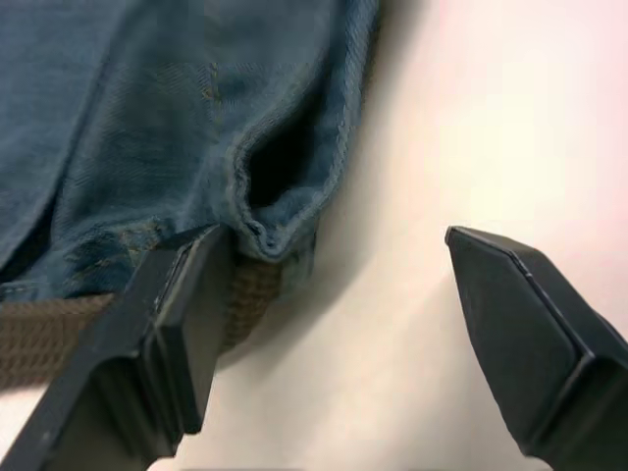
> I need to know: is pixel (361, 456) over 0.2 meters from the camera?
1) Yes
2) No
2)
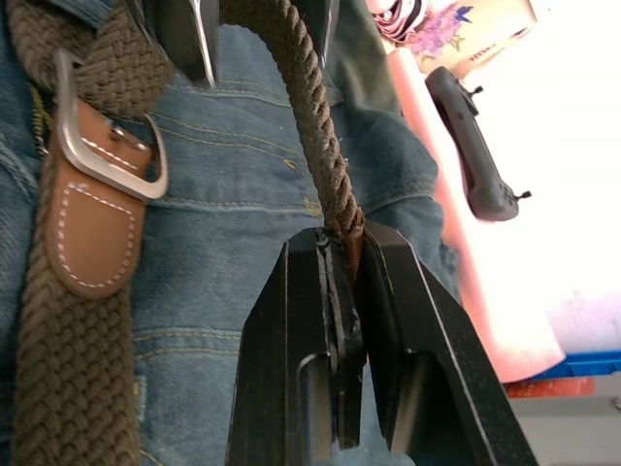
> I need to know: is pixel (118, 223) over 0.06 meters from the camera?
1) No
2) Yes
2)
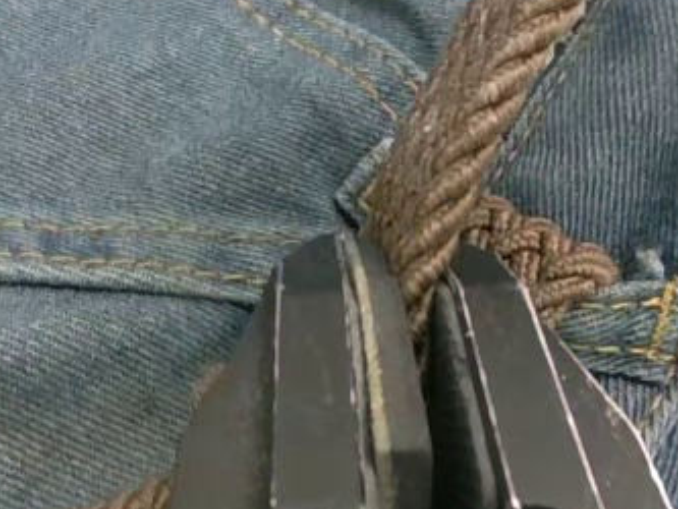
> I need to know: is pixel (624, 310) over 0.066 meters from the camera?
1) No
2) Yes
2)
